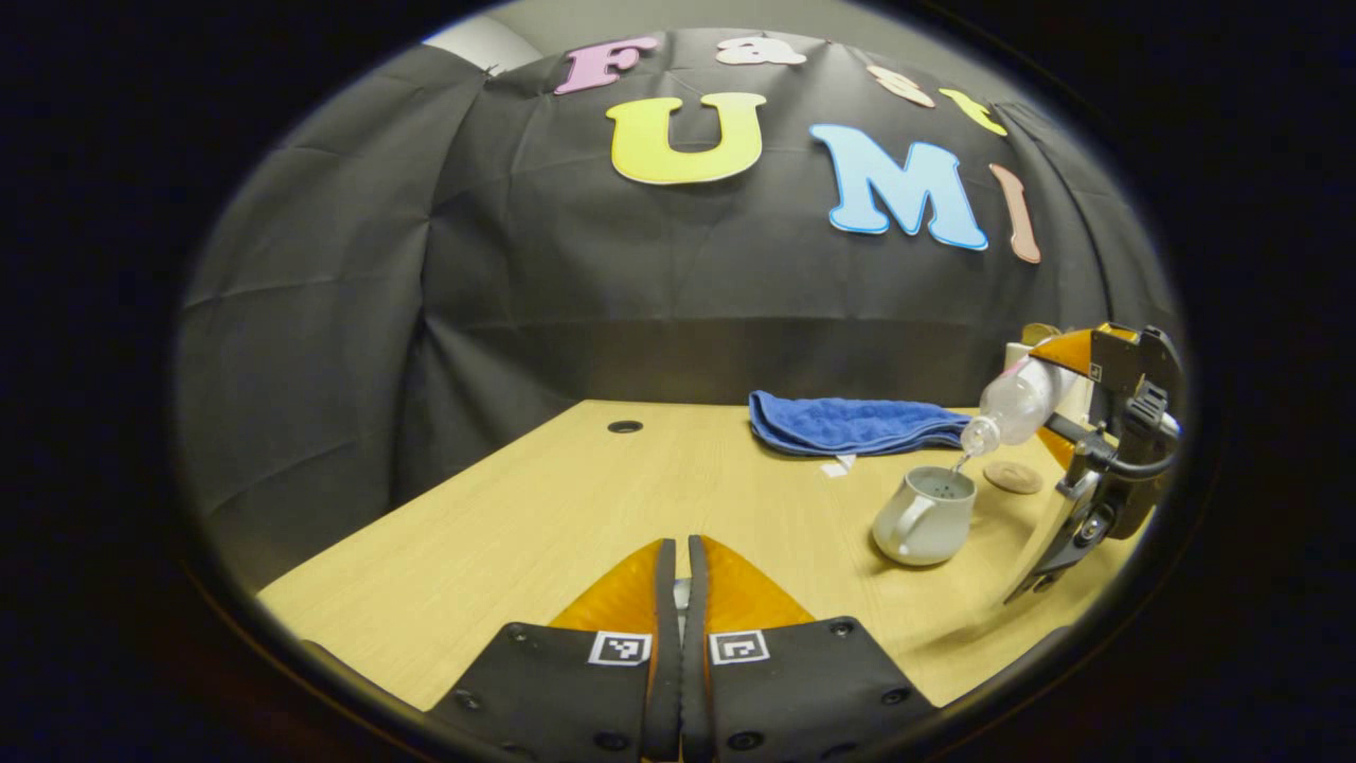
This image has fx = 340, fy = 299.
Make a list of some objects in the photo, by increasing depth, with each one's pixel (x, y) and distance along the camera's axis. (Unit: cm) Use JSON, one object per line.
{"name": "white ceramic mug", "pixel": [927, 520], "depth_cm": 17.3}
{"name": "blue towel", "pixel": [816, 426], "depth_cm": 45.2}

